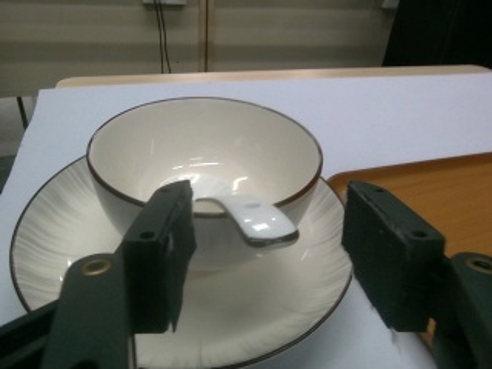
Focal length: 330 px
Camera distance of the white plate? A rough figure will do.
7 inches from the camera.
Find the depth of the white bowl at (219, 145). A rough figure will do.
The camera is 8 inches from the white bowl at (219, 145).
